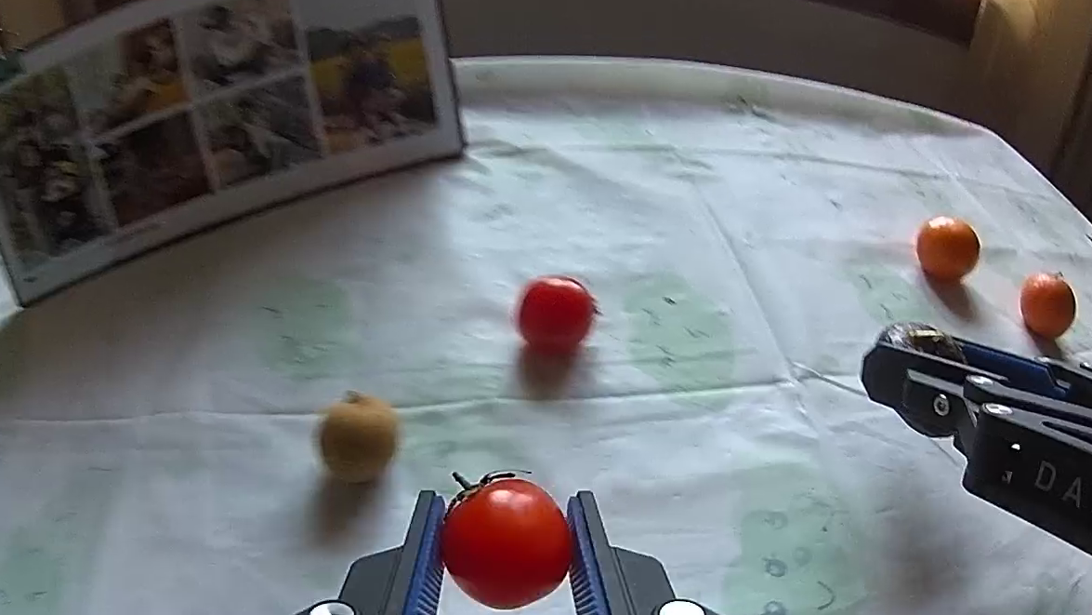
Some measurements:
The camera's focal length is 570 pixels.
What horizontal direction, left or right, takes the orange @ (949, 246) to the small red tomato @ (505, 536) in this picture?
left
For the small red tomato @ (505, 536) to reach the orange @ (949, 246), which vertical direction in the image does it need to move?
up
If the orange @ (949, 246) stays put, does the small red tomato @ (505, 536) need a nudge closer to the camera or farther from the camera to meet it?
farther
Looking at this image, is the small red tomato @ (505, 536) too wide for a gripper whose fingers open to 0.05 metres? True or false?
false
